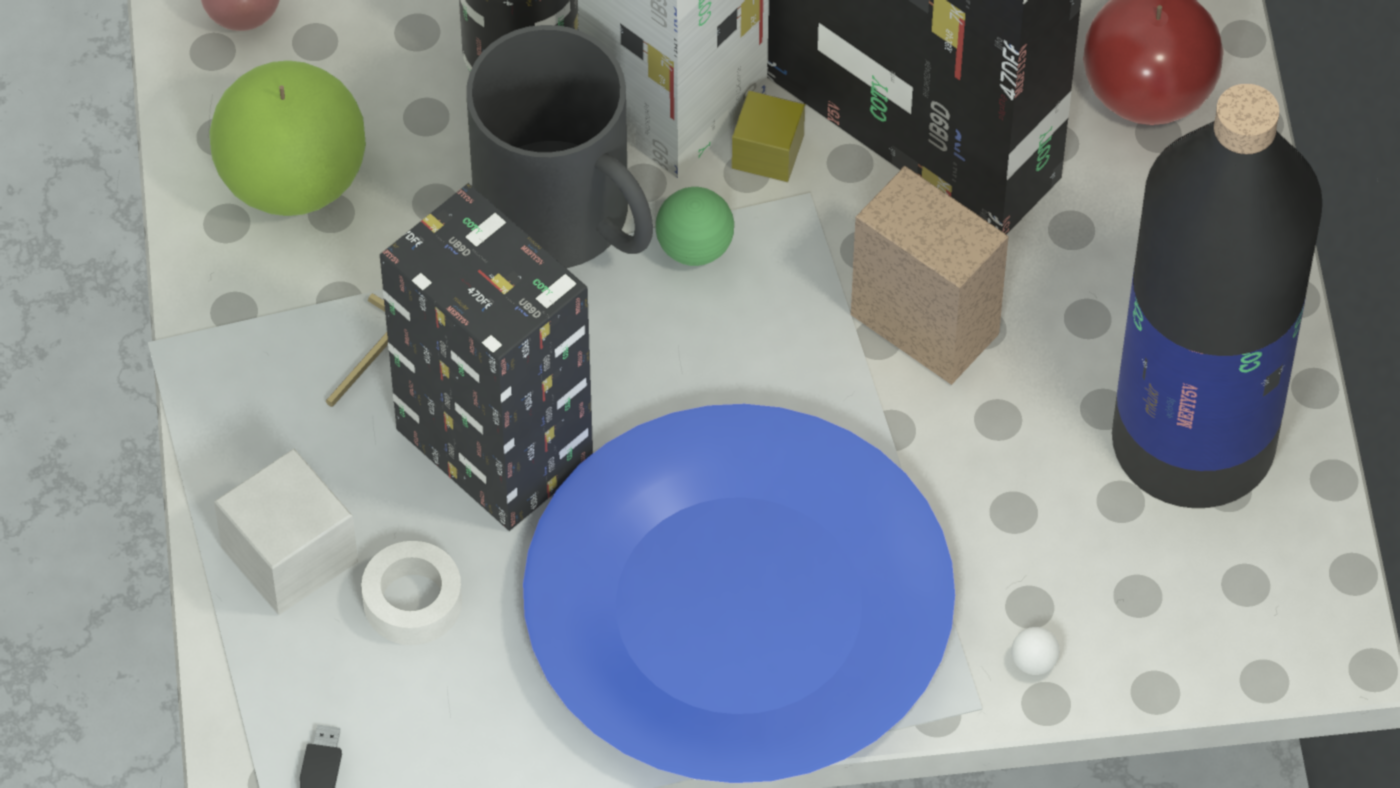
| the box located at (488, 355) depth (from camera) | 8.5 feet |
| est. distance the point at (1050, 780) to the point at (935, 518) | 2.8 feet |
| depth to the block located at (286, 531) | 8.8 feet |
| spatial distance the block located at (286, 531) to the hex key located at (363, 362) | 0.5 feet |
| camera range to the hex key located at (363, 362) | 9.1 feet |
